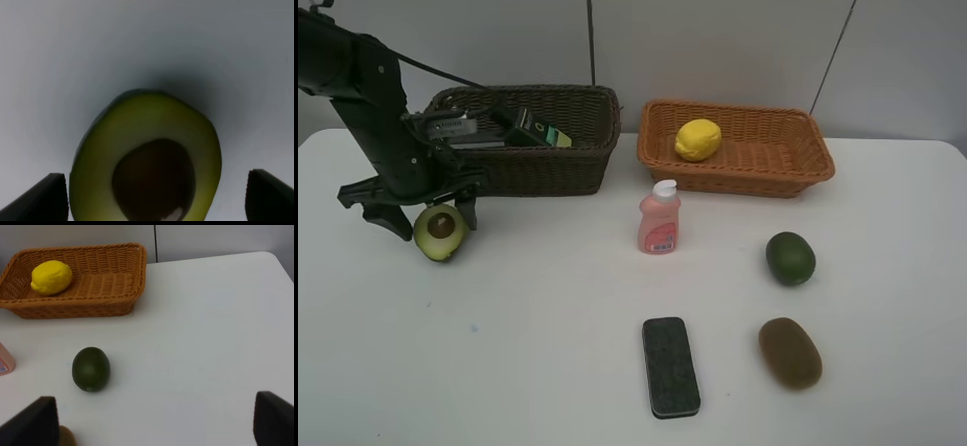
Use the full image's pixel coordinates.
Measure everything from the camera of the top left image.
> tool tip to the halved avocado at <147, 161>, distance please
2.4 centimetres
